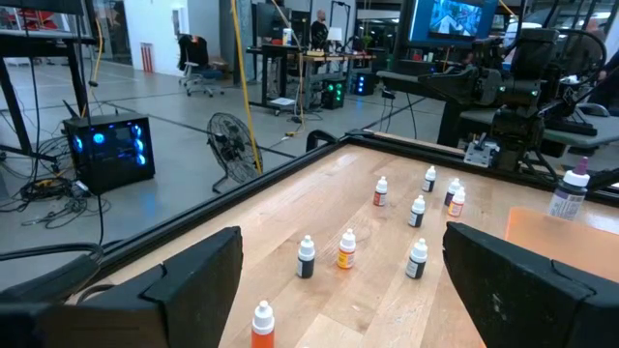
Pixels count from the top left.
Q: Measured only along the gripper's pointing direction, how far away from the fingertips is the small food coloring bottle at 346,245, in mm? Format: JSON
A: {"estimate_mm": 216}
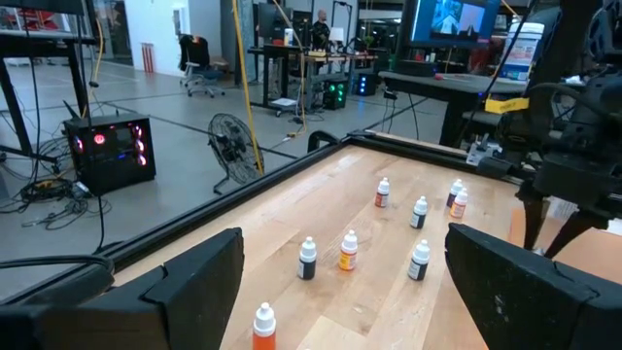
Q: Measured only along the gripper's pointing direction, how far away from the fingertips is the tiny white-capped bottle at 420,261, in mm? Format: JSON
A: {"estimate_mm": 205}
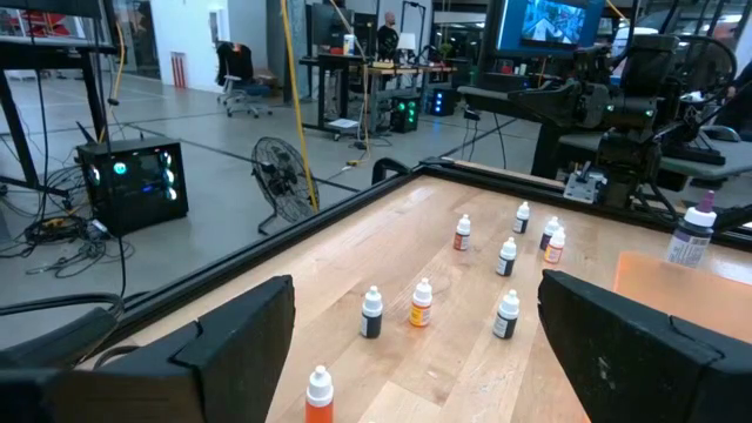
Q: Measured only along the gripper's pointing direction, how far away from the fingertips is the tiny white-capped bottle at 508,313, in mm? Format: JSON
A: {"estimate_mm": 206}
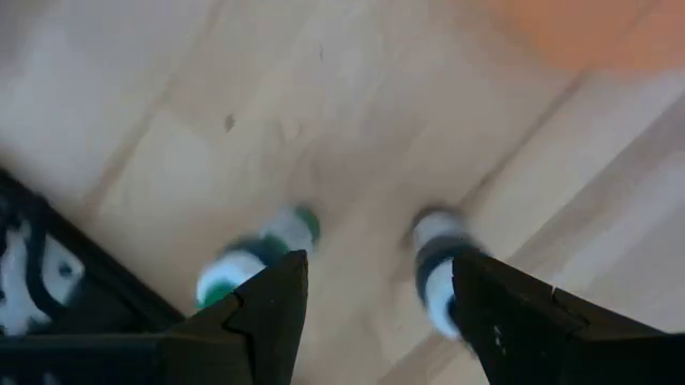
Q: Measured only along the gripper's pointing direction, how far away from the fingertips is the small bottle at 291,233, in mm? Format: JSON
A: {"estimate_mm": 79}
